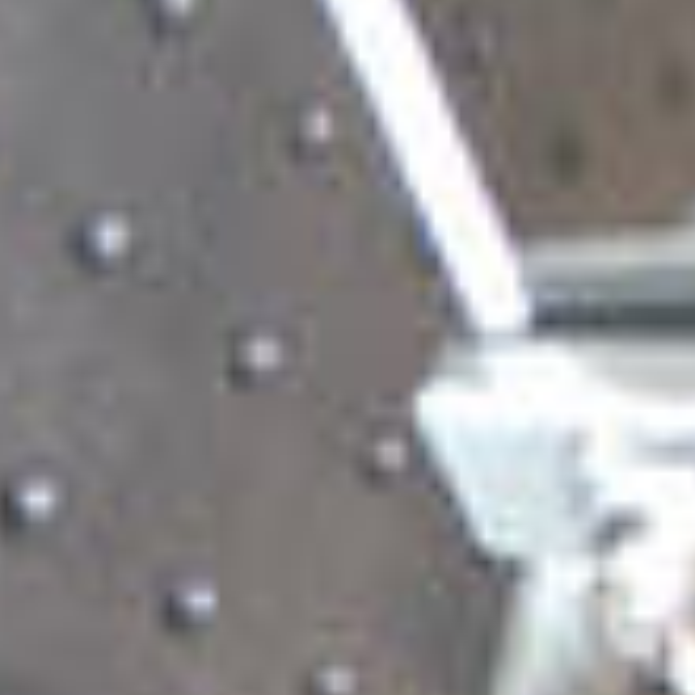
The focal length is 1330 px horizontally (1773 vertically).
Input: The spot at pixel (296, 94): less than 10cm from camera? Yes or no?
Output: no
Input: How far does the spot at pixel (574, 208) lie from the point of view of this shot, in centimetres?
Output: approximately 21.2cm
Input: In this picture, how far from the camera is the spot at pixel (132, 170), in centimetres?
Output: approximately 15.5cm
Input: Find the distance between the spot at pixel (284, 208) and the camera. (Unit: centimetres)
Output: approximately 17.0cm
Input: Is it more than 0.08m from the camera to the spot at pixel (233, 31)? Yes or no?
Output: yes
